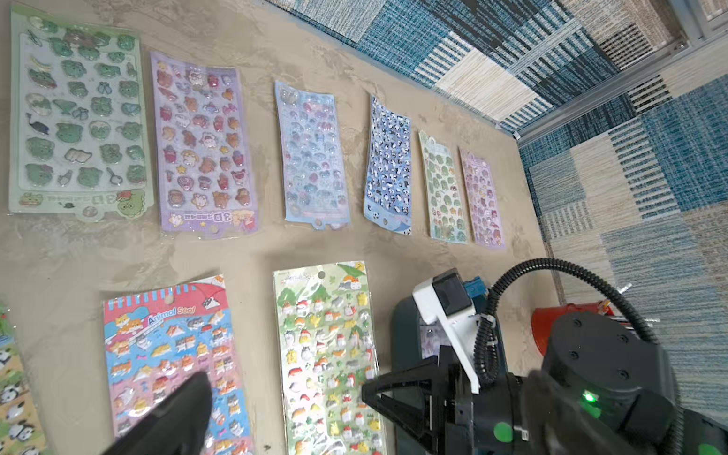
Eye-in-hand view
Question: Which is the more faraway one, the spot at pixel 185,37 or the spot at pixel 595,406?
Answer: The spot at pixel 185,37 is more distant.

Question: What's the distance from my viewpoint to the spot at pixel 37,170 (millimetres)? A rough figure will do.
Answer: About 265 mm.

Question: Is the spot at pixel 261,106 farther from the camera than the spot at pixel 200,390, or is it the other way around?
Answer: The spot at pixel 261,106 is the more distant one.

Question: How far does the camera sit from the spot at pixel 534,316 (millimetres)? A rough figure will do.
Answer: I'd say 627 mm.

